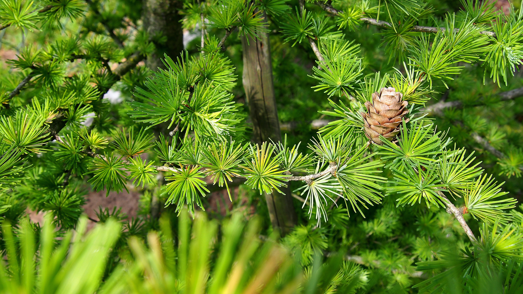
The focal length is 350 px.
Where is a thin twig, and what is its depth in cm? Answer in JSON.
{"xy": [455, 213], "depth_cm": 18.2}
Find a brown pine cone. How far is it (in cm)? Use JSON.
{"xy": [384, 115], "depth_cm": 19.3}
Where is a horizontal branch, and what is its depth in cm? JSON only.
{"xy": [317, 175], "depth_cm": 19.4}
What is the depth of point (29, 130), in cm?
22.4
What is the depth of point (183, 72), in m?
0.204
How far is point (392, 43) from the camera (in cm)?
24.1
